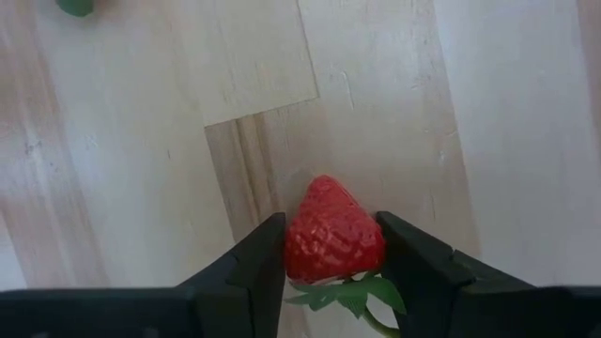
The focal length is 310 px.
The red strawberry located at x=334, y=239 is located 0.021 m from the end effector's fingertips.
